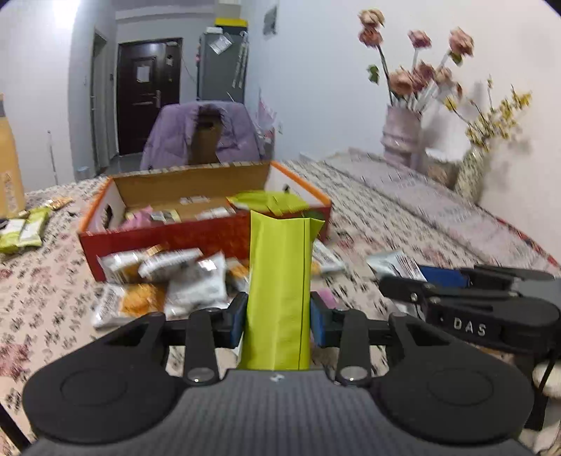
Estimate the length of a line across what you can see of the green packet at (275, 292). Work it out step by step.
True size ≈ 3.4 cm
Edge pixels: (249, 290), (310, 296)
Size in the image = √((310 - 249)² + (296 - 290)²) = 61 px
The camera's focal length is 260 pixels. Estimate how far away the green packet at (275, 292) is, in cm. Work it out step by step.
Distance from the camera = focal length × true size / size in the image = 260 × 3.4 / 61 = 14.5 cm
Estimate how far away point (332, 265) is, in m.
0.33
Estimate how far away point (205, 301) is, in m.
0.24
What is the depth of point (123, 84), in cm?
346.8
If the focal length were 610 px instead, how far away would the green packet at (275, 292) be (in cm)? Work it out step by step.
Distance from the camera = focal length × true size / size in the image = 610 × 3.4 / 61 = 34.0 cm
